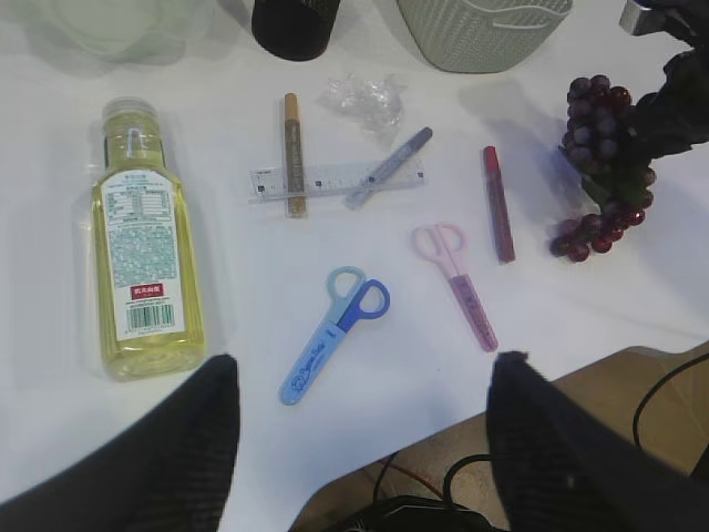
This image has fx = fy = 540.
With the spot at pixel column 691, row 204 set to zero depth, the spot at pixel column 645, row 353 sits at -4.1 in.
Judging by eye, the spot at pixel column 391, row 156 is 20.1 in from the camera.
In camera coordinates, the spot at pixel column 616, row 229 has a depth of 19.3 in.
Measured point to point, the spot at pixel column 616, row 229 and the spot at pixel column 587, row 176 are 2.1 in apart.
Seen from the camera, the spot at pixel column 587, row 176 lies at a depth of 19.8 in.
